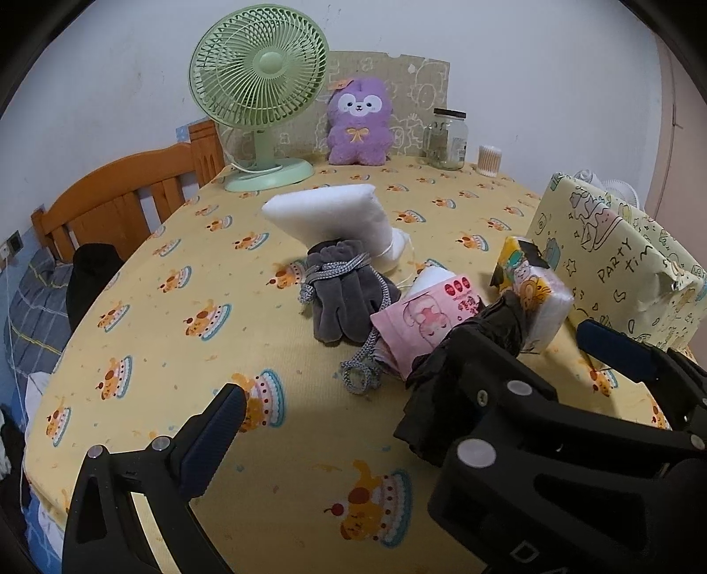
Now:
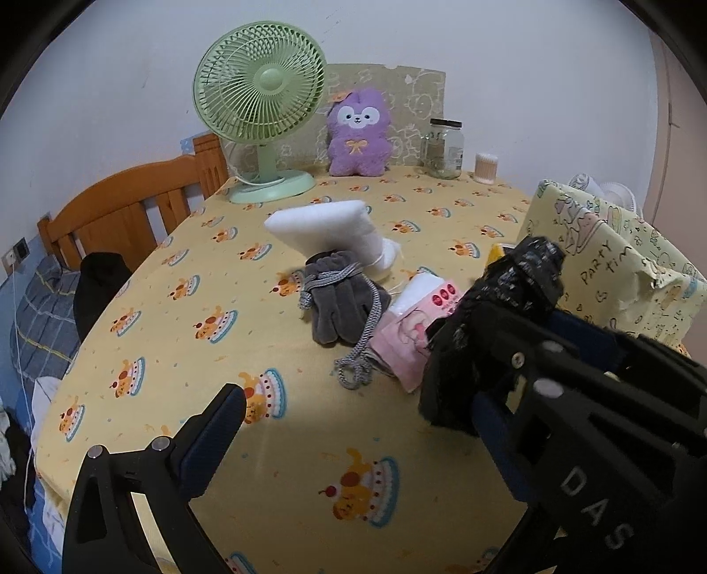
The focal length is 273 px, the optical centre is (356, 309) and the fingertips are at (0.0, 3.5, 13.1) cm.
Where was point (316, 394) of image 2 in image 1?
[318, 399]
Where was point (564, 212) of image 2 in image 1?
[580, 206]
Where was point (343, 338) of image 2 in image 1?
[349, 336]
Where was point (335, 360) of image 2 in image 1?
[340, 363]
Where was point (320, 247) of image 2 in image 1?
[323, 235]
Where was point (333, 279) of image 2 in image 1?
[340, 271]
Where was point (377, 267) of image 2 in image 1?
[385, 258]
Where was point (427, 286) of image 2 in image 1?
[439, 280]
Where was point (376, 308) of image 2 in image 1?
[386, 304]
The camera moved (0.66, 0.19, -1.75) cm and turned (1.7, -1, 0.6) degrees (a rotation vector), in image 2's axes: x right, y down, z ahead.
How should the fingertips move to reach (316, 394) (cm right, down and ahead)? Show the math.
Match in image 1: (318, 399)
Lens distortion: small
Without the rotation = (318, 399) rotated by (-1.7, 1, -0.6) degrees = (323, 408)
Parallax in y = 408 - 394 = 14 px
Pixels from centre = 408 - 309 = 99 px
Depth = (focal length * move down - pixels from centre * move ahead) / parallax = (273 * 0.19 - 99 * (-1.75)) / 14 = (51.87 - (-173.25)) / 14 = 225.12 / 14 = 16.1 cm
Right of the camera ≈ -2.5 cm
Down from the camera ≈ 5.3 cm
Offset = (right, down, depth) - fingertips = (-2.5, 5.3, 16.1) - (0.0, 3.5, 13.1) = (-2.5, 1.8, 3.0) cm
Between the fingers? no
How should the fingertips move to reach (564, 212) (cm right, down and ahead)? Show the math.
Match in image 1: (580, 206)
Lens distortion: too large to triangulate
Depth ≈ 16.6 cm
Right of the camera ≈ 17.2 cm
Down from the camera ≈ -8.0 cm
Offset = (right, down, depth) - fingertips = (17.2, -8.0, 16.6) - (0.0, 3.5, 13.1) = (17.2, -11.5, 3.5) cm
Between the fingers? no
